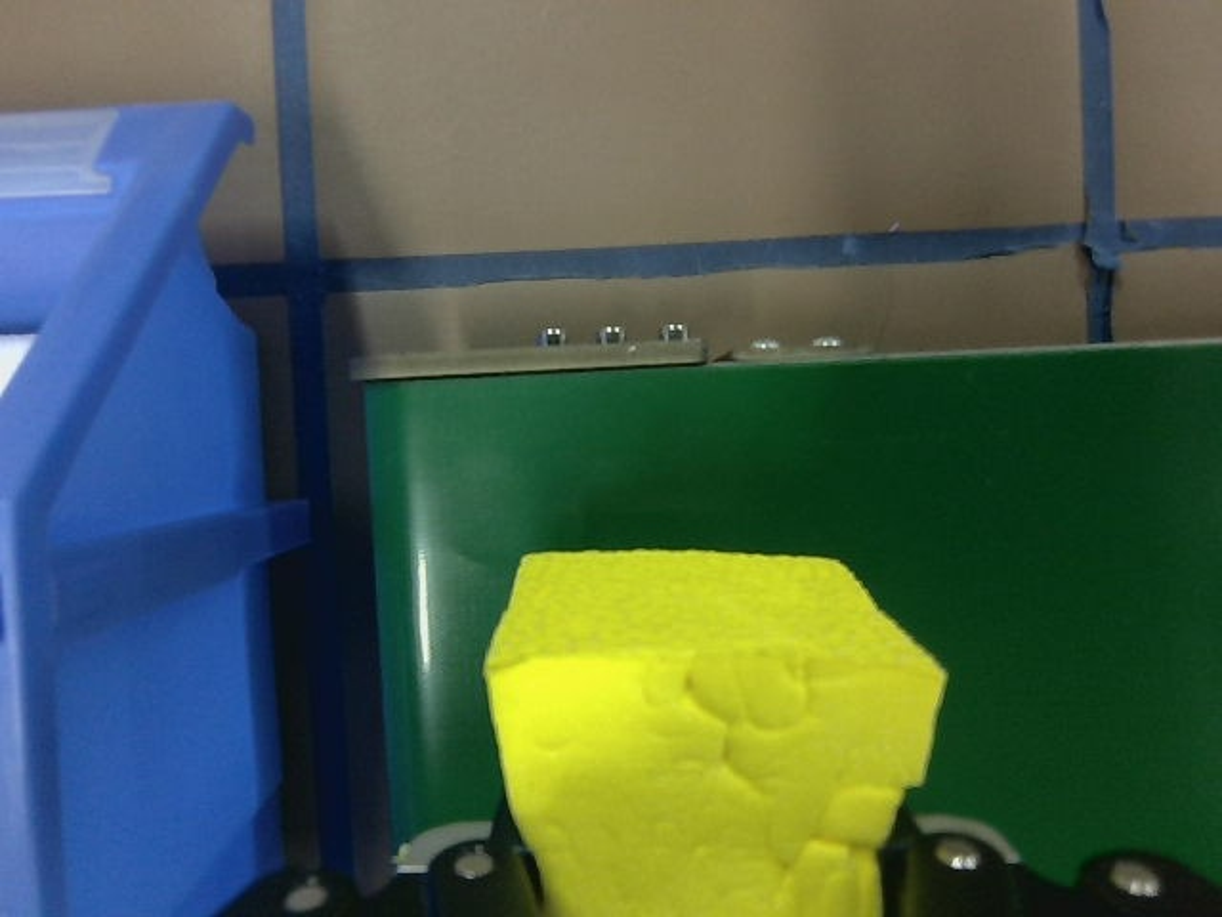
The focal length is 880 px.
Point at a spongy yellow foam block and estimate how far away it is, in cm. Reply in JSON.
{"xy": [715, 717], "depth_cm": 11.1}
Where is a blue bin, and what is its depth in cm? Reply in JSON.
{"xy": [142, 530], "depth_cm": 17.3}
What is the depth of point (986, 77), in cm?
26.6
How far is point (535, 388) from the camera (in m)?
0.195
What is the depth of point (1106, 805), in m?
0.201
